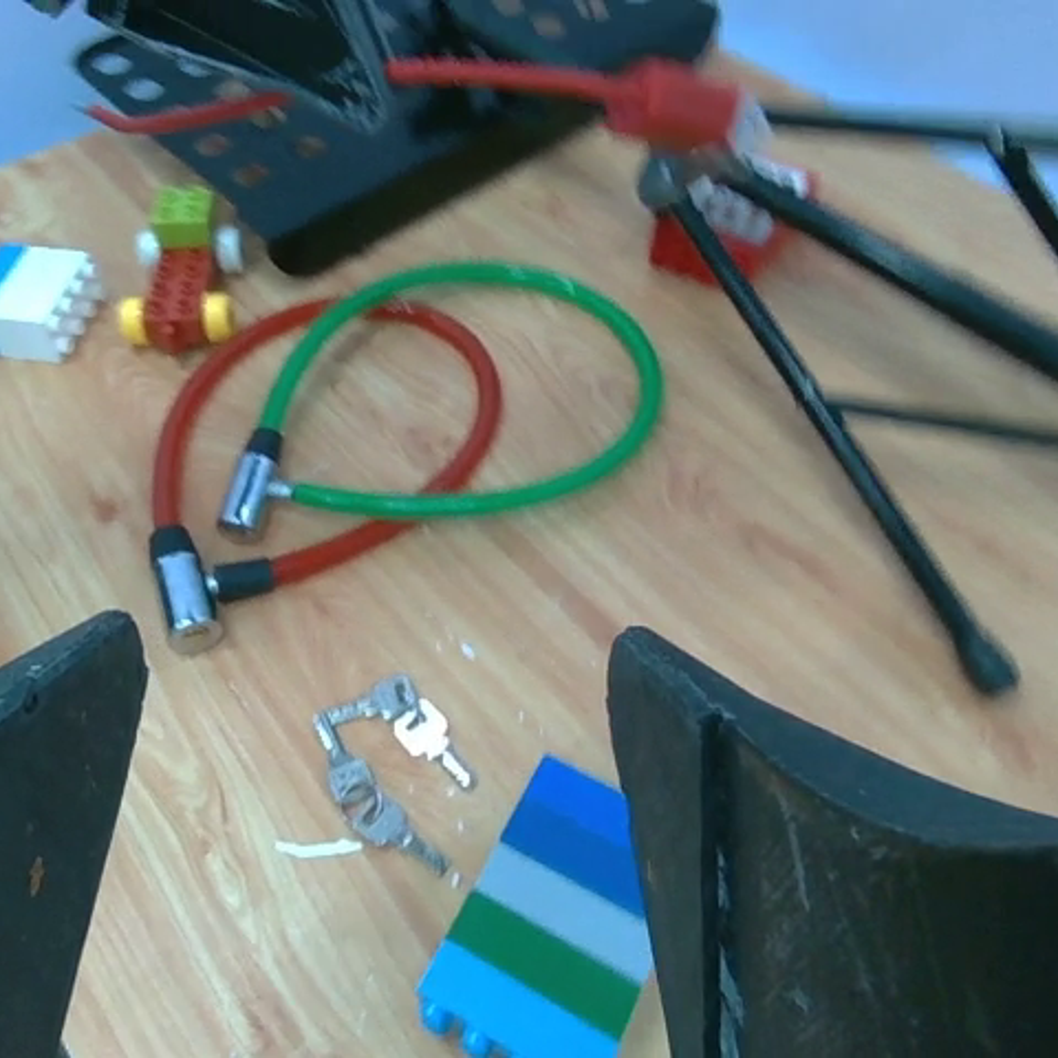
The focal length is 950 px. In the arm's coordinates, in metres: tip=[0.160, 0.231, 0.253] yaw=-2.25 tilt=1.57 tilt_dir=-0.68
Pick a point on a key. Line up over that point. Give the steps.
Key: at (422, 728)
Spot straight below the gripper: (401, 1006)
Offset right in the picture ≈ 0.007 m
Offset up in the picture ≈ 0.106 m
Picture right, in the arm's axes = (cos(yaw), sin(yaw)) = (cos(-2.25), sin(-2.25)) = (-0.628, -0.778)
Picture up, in the arm's axes = (-sin(yaw), cos(yaw)) = (0.778, -0.628)
Move = offset right × picture right + offset up × picture up = 0.007 × (-0.628, -0.778) + 0.106 × (0.778, -0.628) = (0.078, -0.072) m
Goal = tip + move = (0.160, 0.231) + (0.078, -0.072) = (0.238, 0.159) m
Length of the move = √(0.078² + (-0.072)²) = 0.106 m
Lined up before the move (within 0.02 m)? 0.106 ≥ 0.02, so no
